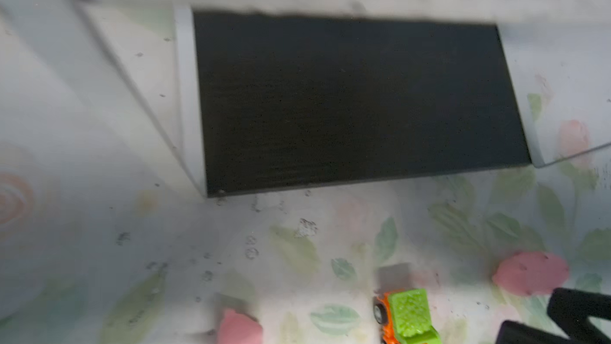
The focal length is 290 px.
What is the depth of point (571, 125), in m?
0.29
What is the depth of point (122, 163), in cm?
19.3
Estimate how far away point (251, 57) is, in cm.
21.5
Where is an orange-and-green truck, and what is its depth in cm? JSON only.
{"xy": [401, 309], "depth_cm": 19.1}
